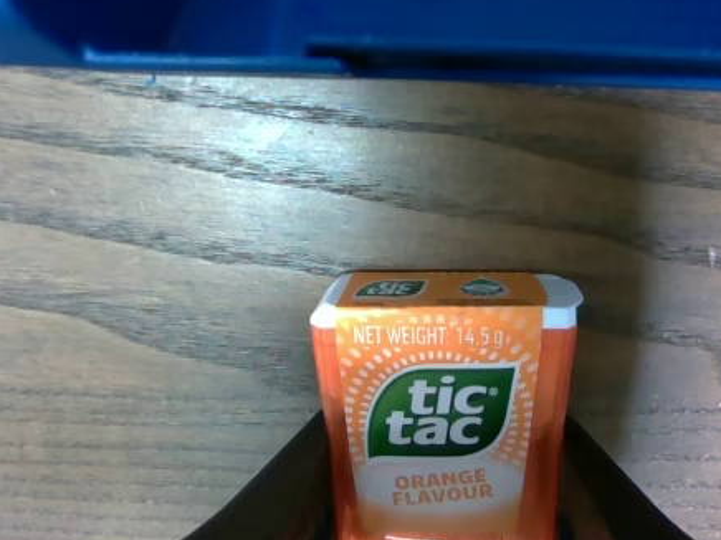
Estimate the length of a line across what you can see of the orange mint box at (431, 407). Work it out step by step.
Real span ≈ 3.6 cm
Opposite edges: (323, 407), (566, 407)
Span in pixels = 566 - 323 = 243 px
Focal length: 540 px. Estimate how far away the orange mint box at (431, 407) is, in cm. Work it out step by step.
Depth = focal length · real span / span in pixels = 540 · 3.6 / 243 = 8.0 cm
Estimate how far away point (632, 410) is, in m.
0.096
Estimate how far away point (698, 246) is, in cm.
8.8
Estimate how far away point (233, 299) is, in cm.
9.1
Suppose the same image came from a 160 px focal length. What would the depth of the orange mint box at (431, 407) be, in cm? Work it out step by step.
Depth = focal length · real span / span in pixels = 160 · 3.6 / 243 = 2.4 cm
